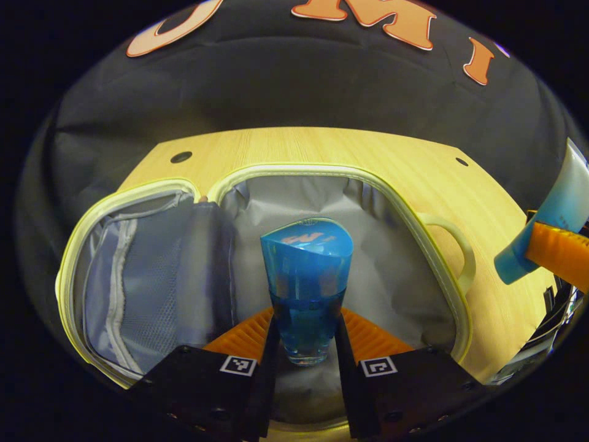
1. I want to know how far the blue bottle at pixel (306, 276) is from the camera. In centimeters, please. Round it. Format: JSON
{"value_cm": 8}
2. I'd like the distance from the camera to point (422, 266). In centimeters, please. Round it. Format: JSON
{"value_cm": 17}
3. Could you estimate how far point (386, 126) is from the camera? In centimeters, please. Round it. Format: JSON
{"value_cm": 52}
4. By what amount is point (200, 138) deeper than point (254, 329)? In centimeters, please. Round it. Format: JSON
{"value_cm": 36}
